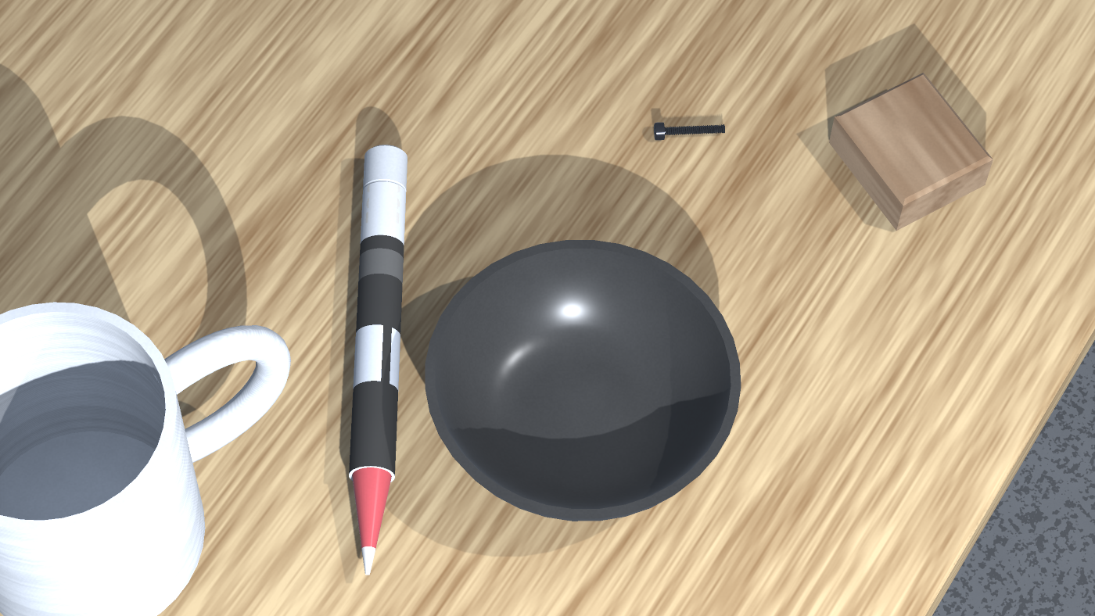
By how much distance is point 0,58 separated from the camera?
0.823 meters

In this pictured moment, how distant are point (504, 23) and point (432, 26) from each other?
0.078 ft

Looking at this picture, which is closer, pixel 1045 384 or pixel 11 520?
pixel 11 520

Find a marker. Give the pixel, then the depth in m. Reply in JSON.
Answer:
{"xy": [378, 340], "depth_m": 0.758}

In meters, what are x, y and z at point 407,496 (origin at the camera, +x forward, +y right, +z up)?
(0.748, -0.041, -0.056)

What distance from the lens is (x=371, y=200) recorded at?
78.4 cm

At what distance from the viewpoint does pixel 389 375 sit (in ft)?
2.474

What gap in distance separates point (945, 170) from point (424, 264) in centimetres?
16.5

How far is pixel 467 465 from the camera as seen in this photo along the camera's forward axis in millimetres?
721

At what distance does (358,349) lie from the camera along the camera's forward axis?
760 mm

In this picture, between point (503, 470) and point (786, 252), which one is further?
point (786, 252)

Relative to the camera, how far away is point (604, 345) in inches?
30.28

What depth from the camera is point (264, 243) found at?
790 millimetres

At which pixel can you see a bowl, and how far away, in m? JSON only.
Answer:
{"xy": [583, 380], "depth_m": 0.763}

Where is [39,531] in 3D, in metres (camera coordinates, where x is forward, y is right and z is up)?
(0.657, -0.132, -0.058)

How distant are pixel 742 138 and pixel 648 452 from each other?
120 mm

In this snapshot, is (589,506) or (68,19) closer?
(589,506)

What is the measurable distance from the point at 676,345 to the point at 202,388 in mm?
144

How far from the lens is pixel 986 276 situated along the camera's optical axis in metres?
0.789
